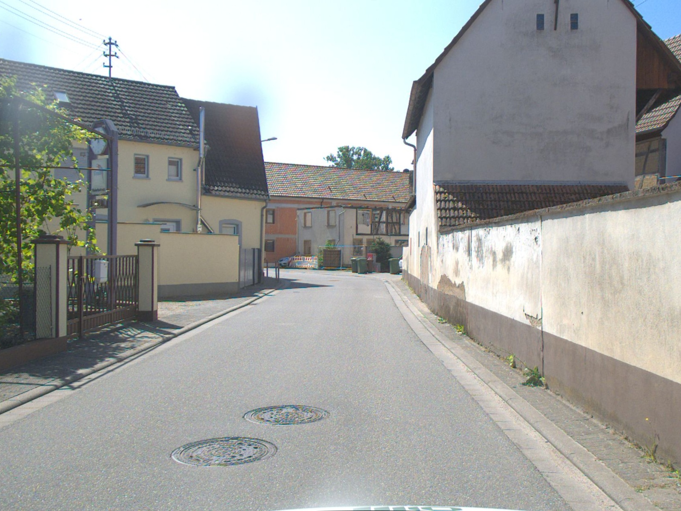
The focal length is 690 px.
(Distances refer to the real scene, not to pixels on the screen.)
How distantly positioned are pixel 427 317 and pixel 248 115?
75.6 feet

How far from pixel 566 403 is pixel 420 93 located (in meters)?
12.7

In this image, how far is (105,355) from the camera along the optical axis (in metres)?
10.9

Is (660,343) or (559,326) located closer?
(660,343)

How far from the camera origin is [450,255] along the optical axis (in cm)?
1468

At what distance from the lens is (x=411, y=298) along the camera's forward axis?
22686 millimetres

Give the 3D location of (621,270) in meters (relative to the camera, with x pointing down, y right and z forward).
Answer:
(0.12, 2.34, 5.61)

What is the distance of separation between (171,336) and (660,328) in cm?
1013

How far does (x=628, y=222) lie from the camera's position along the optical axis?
5.46m

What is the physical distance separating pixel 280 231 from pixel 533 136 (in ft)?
179

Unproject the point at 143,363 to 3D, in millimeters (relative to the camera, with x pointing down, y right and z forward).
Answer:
(1511, -2895, 10239)

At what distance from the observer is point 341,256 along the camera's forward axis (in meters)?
57.2

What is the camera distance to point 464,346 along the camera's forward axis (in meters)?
11.2

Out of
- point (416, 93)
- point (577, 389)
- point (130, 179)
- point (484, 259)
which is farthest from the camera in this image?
point (130, 179)

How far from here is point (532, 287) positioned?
8.36 meters

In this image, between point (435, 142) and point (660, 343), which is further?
point (435, 142)

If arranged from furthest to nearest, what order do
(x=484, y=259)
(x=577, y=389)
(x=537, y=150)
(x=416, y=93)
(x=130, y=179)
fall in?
(x=130, y=179)
(x=416, y=93)
(x=537, y=150)
(x=484, y=259)
(x=577, y=389)

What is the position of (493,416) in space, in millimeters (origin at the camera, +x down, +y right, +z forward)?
(1475, 1470, 6567)

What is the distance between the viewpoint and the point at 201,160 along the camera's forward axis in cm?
3060

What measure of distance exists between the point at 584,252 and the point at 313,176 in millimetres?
69205

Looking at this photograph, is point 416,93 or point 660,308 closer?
point 660,308

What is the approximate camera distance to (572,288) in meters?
6.80

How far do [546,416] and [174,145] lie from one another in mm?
26095
